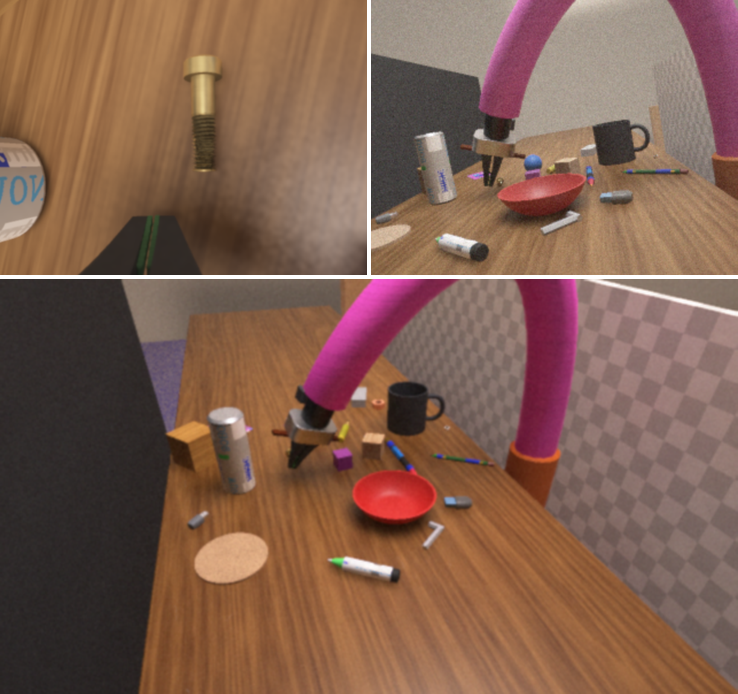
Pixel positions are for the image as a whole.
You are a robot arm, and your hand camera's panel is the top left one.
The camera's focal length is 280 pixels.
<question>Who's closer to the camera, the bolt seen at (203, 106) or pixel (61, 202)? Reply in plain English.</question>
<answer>Going with the bolt seen at (203, 106).</answer>
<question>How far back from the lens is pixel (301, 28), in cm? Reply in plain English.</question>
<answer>I'd estimate 10.8 cm.</answer>
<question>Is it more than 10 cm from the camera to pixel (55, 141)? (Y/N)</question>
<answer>Y</answer>
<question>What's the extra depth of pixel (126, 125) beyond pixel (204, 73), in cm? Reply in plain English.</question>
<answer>2.5 cm more distance.</answer>
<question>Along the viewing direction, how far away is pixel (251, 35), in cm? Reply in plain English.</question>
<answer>Roughly 11.5 cm.</answer>
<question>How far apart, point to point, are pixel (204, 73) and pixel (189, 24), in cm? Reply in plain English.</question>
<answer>approx 3.2 cm</answer>
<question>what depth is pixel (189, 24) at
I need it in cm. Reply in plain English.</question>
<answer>Pixel (189, 24) sits about 12.5 cm away.</answer>
